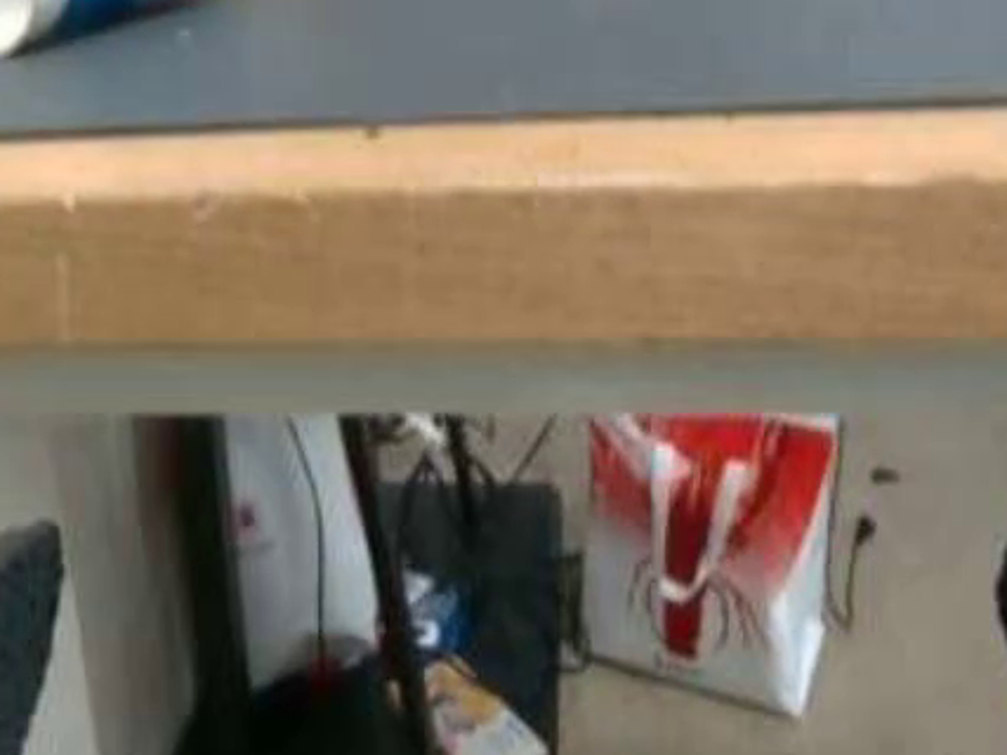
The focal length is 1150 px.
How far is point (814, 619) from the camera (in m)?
1.364
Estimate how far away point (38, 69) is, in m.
0.269
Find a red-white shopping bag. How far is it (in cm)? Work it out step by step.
Location: (703, 562)
Opposite edges: (585, 549), (825, 568)
Size in pixels = sqrt((825 - 585)**2 + (568 - 549)**2) = 241 px
Actual size ~ 27.7 cm
Distance from the camera = focal length * actual size / size in pixels = 1150 * 27.7 / 241 = 132.2 cm
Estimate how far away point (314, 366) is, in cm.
18.3
